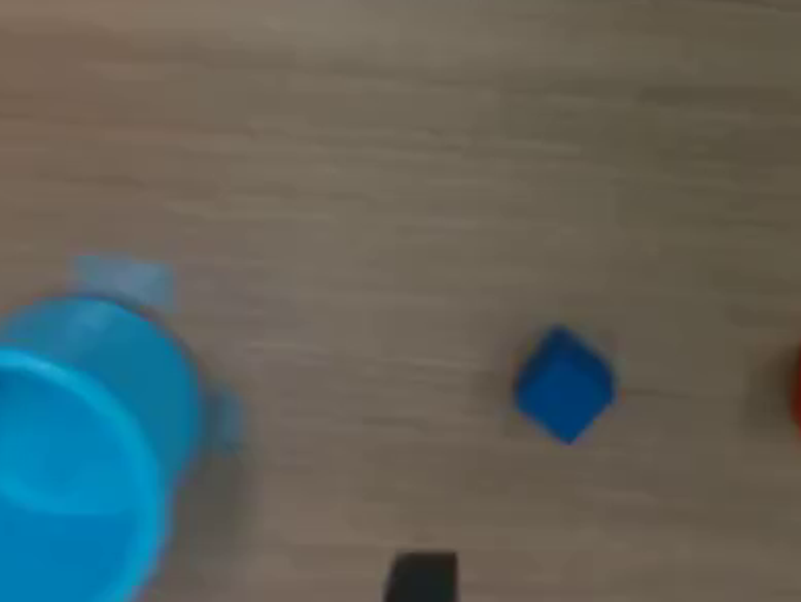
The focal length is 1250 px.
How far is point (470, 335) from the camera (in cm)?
45.1
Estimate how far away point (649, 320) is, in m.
0.451
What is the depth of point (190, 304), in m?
0.447
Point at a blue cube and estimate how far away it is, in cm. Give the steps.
Pixel: (567, 382)
Edge pixels: (530, 359), (600, 413)
Apparent size = √((600 − 530)² + (413 − 359)²) = 88 px
Actual size ≈ 3.1 cm
Depth = focal length × actual size / apparent size = 1250 × 3.1 / 88 = 44.0 cm
